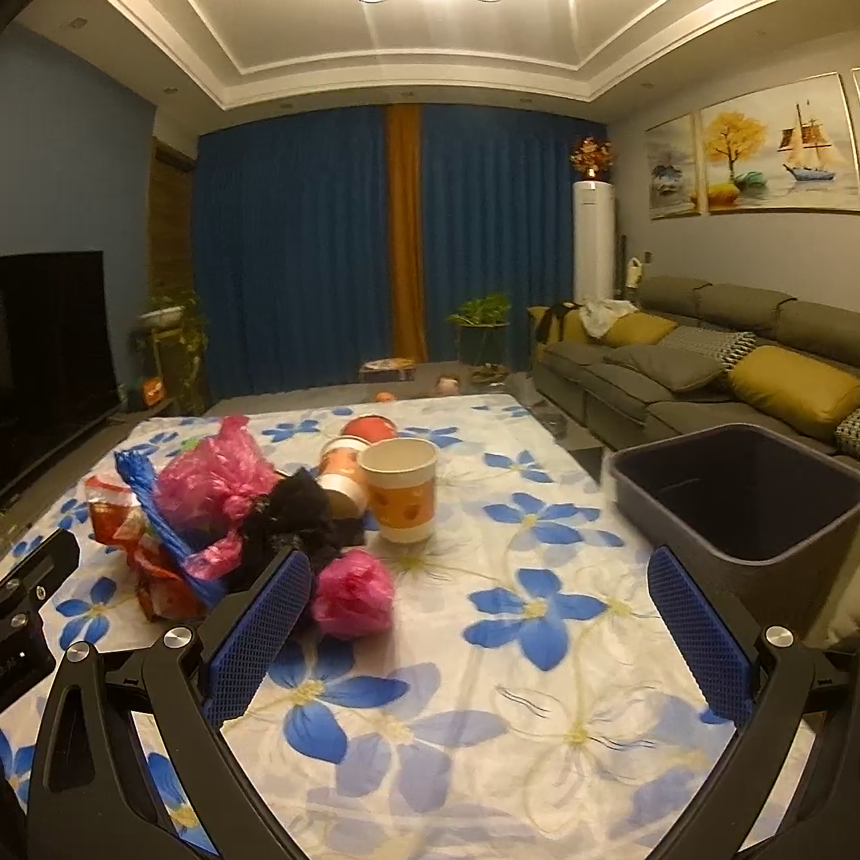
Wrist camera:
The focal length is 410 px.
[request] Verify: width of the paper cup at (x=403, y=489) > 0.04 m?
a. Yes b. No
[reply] a.
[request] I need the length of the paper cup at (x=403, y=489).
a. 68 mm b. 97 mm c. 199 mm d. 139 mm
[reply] b.
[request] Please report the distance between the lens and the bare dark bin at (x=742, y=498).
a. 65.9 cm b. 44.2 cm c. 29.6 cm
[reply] b.
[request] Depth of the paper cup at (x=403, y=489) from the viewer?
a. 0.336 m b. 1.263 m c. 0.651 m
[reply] a.
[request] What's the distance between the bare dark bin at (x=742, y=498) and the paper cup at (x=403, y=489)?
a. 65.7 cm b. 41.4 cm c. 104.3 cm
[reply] b.
